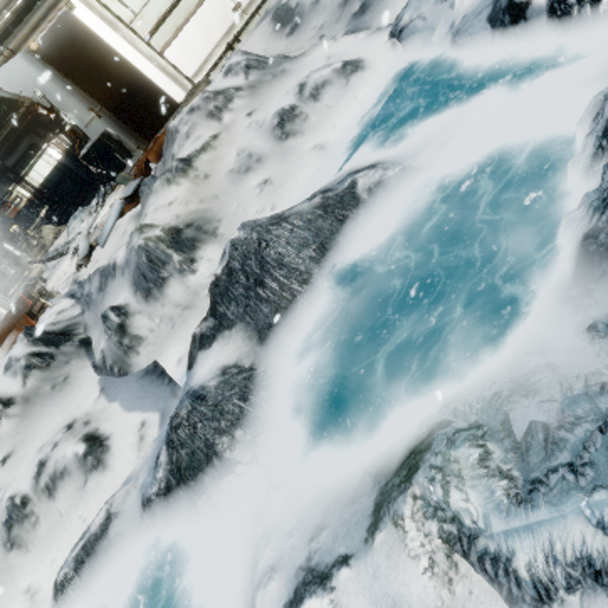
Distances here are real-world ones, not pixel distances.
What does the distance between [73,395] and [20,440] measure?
0.70 metres

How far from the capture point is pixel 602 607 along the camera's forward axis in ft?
5.66

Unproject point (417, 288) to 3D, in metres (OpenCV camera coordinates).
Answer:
(0.75, -0.13, 3.73)

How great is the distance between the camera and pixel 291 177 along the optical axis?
5.71 m

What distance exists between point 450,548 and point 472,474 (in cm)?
27

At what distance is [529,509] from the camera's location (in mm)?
1956

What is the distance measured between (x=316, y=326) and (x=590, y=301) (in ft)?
6.62

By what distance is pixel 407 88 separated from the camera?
5589mm

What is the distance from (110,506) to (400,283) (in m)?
2.96

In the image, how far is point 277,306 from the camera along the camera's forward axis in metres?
4.21

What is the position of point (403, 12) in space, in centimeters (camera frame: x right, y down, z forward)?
(113, -336, 596)

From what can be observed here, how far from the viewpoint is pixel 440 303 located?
11.4 feet

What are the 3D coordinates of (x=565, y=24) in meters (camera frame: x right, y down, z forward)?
(1.75, -1.91, 3.63)

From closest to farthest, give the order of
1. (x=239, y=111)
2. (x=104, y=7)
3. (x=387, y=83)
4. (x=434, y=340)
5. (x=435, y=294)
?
1. (x=434, y=340)
2. (x=435, y=294)
3. (x=387, y=83)
4. (x=239, y=111)
5. (x=104, y=7)

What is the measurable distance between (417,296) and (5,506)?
167 inches

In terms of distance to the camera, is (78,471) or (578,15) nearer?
(578,15)

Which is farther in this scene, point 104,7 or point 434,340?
point 104,7

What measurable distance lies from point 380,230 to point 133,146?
7.04 metres

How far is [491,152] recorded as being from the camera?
3.73m

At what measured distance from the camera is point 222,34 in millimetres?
10113

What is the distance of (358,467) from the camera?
2.94 meters

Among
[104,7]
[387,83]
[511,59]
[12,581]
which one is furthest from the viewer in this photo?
[104,7]

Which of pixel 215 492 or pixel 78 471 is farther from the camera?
pixel 78 471
